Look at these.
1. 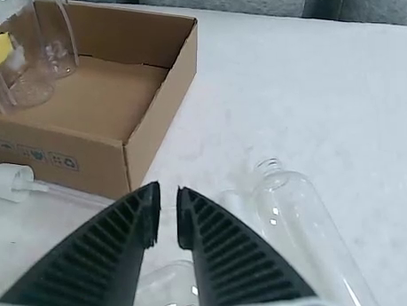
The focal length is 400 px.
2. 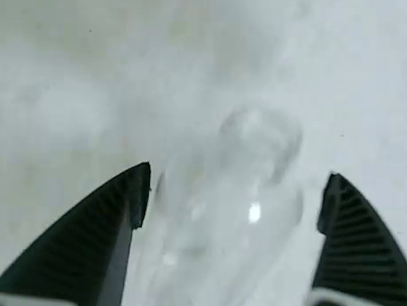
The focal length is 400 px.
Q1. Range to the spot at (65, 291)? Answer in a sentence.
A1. The estimated depth of the spot at (65, 291) from the camera is 3.3 inches.

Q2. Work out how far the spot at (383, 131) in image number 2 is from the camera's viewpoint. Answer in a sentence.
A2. The spot at (383, 131) in image number 2 is at a depth of 6.3 inches.

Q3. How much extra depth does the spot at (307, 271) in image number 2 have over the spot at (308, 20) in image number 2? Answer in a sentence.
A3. Depth-wise, the spot at (307, 271) in image number 2 exceeds the spot at (308, 20) in image number 2 by 2.1 inches.

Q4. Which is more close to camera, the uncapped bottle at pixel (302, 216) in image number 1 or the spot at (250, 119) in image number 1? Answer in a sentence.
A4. Out of the uncapped bottle at pixel (302, 216) in image number 1 and the spot at (250, 119) in image number 1, closest to the camera is the uncapped bottle at pixel (302, 216) in image number 1.

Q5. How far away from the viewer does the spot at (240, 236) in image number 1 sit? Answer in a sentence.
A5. Along the camera's viewing axis, the spot at (240, 236) in image number 1 is 4.3 inches out.

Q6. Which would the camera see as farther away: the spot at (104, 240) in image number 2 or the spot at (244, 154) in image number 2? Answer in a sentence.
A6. Between the spot at (244, 154) in image number 2 and the spot at (104, 240) in image number 2, the one that lies farther from the camera is the spot at (244, 154) in image number 2.

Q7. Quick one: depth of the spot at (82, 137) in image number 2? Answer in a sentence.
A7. The z-distance from the camera to the spot at (82, 137) in image number 2 is 6.0 inches.

